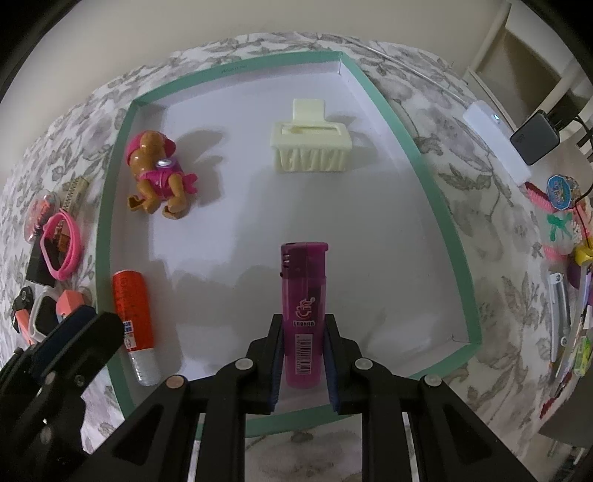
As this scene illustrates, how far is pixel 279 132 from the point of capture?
0.127 meters

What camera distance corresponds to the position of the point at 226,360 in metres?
0.124

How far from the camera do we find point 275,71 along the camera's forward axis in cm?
17.4

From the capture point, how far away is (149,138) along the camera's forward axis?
0.115 meters

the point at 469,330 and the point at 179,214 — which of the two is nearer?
the point at 469,330

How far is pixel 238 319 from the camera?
0.129 metres

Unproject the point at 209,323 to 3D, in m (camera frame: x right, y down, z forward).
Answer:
(-0.055, 0.038, 0.128)

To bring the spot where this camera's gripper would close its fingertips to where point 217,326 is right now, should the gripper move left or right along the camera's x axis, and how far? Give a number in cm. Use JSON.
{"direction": "left", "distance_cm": 5.1}

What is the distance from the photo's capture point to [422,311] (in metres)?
0.133

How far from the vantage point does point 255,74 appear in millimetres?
172

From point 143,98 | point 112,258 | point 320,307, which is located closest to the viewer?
point 320,307

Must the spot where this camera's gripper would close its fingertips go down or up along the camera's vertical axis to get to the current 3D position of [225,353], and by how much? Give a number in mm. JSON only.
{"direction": "down", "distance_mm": 19}

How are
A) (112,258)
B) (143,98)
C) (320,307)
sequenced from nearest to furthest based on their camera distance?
(320,307)
(112,258)
(143,98)

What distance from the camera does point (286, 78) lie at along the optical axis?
17.9 cm

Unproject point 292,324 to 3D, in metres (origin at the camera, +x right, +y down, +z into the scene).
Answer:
(-0.004, 0.029, 0.102)

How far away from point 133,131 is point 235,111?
106 millimetres

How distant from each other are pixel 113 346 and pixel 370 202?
17.2cm

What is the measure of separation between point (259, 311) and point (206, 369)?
0.170 feet

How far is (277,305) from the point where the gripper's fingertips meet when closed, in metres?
0.018

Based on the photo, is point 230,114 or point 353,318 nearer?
point 353,318

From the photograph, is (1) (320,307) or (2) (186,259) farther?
(2) (186,259)

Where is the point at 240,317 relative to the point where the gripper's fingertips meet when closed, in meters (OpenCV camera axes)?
(-0.037, -0.003, 0.000)

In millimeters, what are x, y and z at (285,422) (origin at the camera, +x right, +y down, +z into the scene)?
(-8, 84, 97)

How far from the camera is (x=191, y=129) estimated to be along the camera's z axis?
0.162 m

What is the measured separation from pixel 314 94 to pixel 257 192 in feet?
0.400

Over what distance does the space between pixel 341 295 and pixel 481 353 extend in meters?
0.131

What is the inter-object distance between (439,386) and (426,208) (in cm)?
11.8
